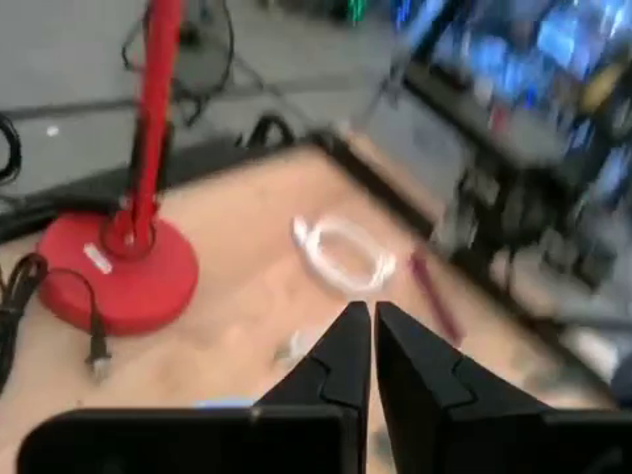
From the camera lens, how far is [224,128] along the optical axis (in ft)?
7.027

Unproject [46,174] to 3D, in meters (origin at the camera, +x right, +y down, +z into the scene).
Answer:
(-0.978, -0.227, 1.573)

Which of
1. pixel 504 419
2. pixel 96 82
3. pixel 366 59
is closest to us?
pixel 504 419

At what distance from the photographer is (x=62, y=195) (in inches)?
16.26

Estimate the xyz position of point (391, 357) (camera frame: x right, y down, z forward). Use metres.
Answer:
(0.016, 0.025, 0.086)

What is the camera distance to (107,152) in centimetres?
178.2

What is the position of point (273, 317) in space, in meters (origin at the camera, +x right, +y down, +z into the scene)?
(-0.048, 0.092, 0.486)

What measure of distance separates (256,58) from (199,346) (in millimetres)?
2788

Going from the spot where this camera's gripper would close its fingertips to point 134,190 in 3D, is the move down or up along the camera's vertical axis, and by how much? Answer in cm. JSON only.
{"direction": "up", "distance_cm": 6.0}

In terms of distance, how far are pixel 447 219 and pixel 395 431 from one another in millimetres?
784

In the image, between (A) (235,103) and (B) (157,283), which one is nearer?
(B) (157,283)

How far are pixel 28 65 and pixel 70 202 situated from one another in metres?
1.898

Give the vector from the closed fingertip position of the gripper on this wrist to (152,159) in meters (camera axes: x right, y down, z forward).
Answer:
(-0.149, -0.084, 0.249)

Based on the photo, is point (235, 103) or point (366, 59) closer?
point (235, 103)

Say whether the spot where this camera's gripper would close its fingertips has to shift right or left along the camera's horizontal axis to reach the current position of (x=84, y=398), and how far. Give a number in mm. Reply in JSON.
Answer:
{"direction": "left", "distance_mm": 197}

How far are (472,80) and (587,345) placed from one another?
65.6 cm

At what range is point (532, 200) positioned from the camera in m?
0.536

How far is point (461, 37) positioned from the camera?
108.4cm

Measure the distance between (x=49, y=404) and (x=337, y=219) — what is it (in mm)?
457

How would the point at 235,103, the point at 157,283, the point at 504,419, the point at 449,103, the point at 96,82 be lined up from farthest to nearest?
the point at 235,103, the point at 96,82, the point at 449,103, the point at 157,283, the point at 504,419

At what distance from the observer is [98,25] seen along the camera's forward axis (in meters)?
2.328

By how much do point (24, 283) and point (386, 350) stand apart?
14.15 inches

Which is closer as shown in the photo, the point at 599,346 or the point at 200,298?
the point at 200,298

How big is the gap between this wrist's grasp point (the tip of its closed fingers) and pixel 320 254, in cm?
47.9

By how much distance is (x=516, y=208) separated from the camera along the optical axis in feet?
1.768

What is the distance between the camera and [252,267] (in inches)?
20.60

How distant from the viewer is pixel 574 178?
525 millimetres
